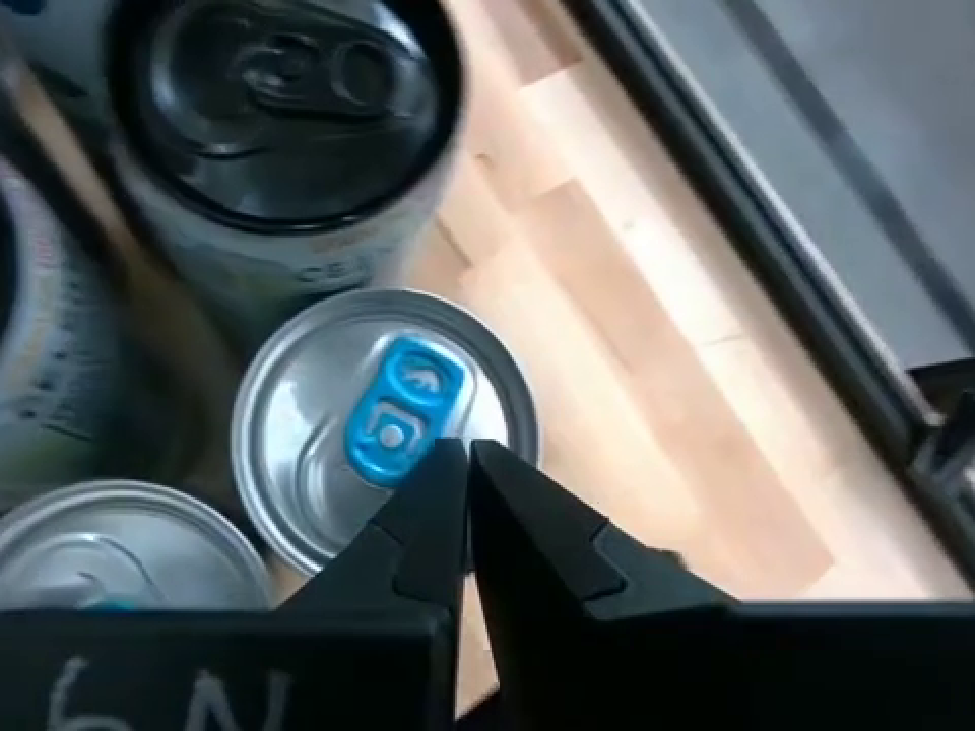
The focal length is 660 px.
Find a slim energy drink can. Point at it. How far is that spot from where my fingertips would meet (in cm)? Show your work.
Where the fingertips would meet: at (475, 476), depth ≈ 10.9 cm
Slim energy drink can: at (384, 374), depth ≈ 10.8 cm
Forward = object depth - fingertip depth = 10.8 - 10.9 = -0.1 cm
Right of the fingertips ≈ -1.5 cm
Down from the fingertips ≈ -1.7 cm
Distance = √(forward² + right² + down²) = √((-0.1)² + (-1.5)² + (-1.7)²) = 2.3 cm
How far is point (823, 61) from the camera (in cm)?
150.8
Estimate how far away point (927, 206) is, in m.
1.463
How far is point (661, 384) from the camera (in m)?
0.311
